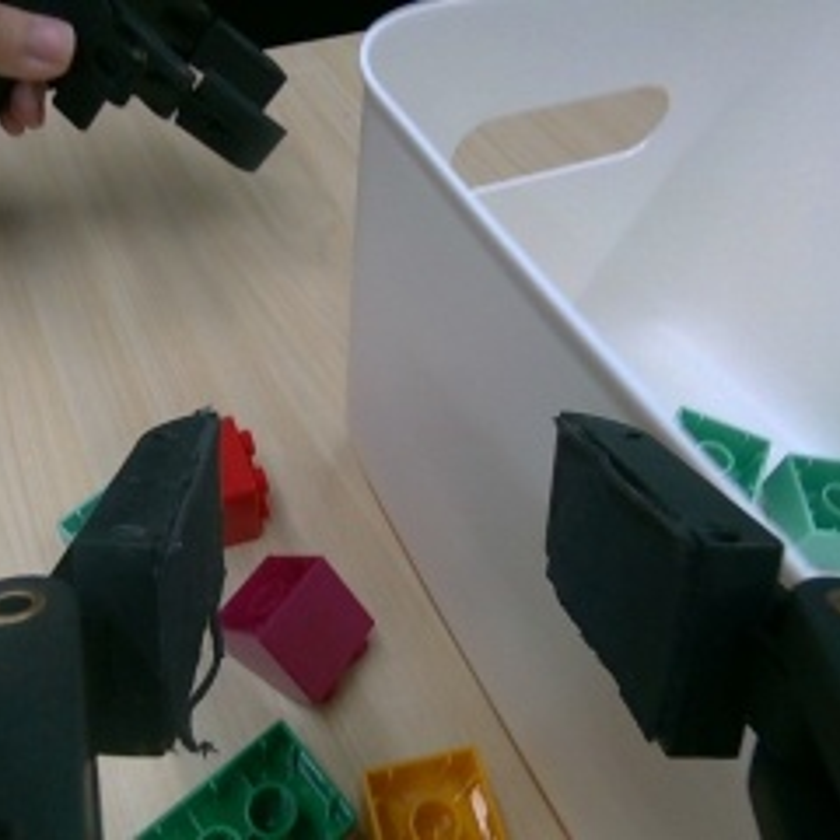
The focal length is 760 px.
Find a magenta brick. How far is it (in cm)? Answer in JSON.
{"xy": [299, 621], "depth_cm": 21.5}
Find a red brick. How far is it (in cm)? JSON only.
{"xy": [239, 481], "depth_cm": 24.0}
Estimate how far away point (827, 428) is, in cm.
27.6
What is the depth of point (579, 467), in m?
0.09
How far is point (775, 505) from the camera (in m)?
0.26
